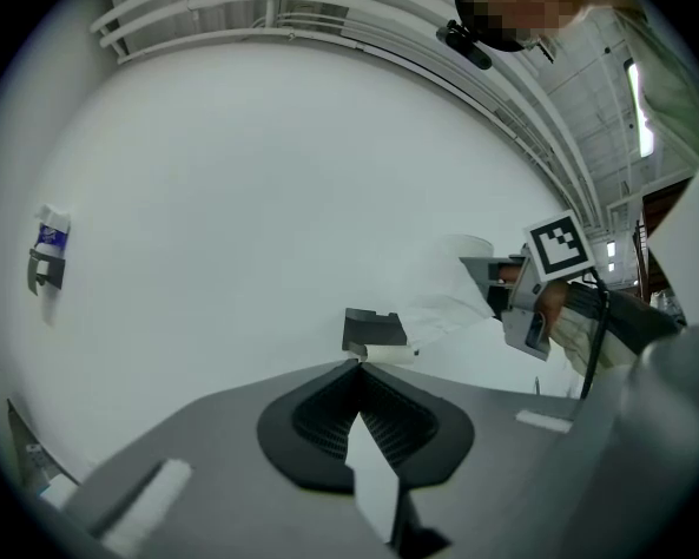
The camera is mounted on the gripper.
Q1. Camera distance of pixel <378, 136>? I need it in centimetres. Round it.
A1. Maybe 53cm.

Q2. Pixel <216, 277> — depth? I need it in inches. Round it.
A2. It's about 13in away.

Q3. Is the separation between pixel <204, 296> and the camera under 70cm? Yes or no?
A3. Yes

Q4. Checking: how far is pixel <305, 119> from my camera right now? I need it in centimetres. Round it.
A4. Pixel <305, 119> sits about 46cm away.

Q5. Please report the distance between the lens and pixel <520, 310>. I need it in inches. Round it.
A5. Looks like 6in.

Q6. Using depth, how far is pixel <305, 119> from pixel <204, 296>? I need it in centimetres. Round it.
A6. I'd say 61cm.

